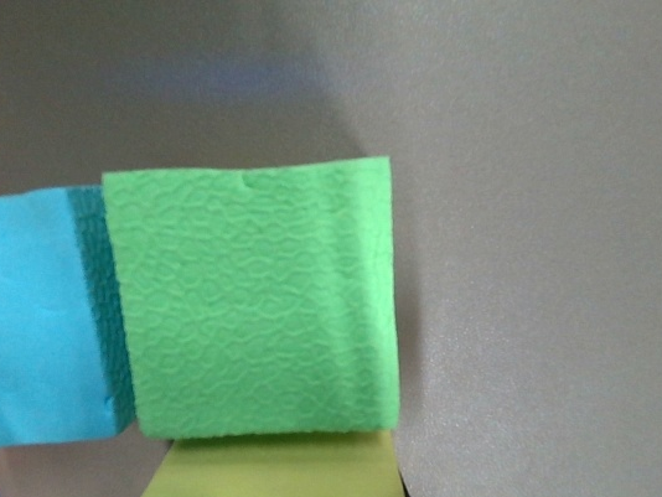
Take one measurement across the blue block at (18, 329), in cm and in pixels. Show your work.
Physical span ≈ 5.7 cm
Endpoints: (6, 196), (29, 444)
Span in pixels = √((29 − 6)² + (444 − 196)²) = 249 px
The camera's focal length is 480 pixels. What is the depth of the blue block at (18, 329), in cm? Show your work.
Distance = focal length × physical span ÷ span in pixels = 480 × 5.7 ÷ 249 = 11.0 cm
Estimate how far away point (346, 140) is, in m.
0.15
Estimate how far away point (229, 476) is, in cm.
11.3
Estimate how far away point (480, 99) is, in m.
0.15
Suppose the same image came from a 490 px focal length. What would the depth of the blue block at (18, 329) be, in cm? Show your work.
Distance = focal length × physical span ÷ span in pixels = 490 × 5.7 ÷ 249 = 11.2 cm
